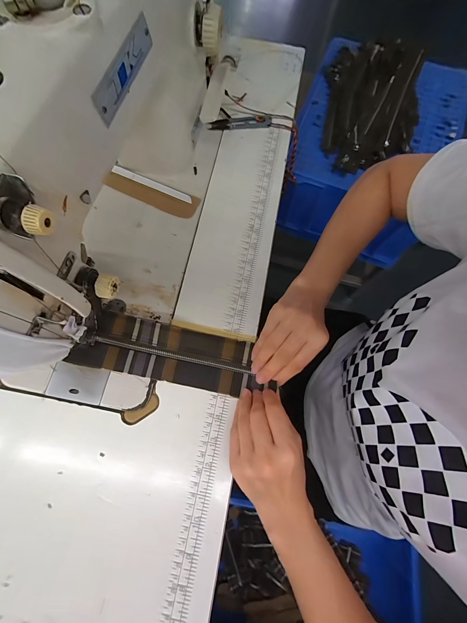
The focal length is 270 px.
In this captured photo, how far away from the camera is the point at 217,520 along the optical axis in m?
0.275

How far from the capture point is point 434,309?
9.07 inches

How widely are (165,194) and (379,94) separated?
1.661ft

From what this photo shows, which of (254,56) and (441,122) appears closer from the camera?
(254,56)

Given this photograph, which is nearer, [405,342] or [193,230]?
[405,342]

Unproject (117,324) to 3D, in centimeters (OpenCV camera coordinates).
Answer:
(-13.8, 1.5, 32.5)

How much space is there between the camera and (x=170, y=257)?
0.368m

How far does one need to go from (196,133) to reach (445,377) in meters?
0.412

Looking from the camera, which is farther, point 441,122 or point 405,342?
point 441,122

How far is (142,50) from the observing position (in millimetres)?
227

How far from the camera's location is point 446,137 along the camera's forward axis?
0.572m

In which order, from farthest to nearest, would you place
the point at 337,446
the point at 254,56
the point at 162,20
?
the point at 254,56, the point at 337,446, the point at 162,20

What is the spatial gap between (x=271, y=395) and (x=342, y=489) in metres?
0.233

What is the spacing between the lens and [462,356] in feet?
0.666

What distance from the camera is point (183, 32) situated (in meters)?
0.309

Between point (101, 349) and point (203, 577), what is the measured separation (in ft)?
0.826

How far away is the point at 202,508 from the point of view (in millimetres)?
278

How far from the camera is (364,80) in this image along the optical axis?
580 millimetres

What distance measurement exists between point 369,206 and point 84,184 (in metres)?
0.315

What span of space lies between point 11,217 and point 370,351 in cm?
30.7

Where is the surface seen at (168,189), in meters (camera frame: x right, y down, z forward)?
(-0.095, -0.178, 0.398)

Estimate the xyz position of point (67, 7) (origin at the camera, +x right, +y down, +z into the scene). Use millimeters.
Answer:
(-108, -197, 177)

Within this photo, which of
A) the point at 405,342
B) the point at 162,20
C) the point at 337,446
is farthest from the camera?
the point at 337,446
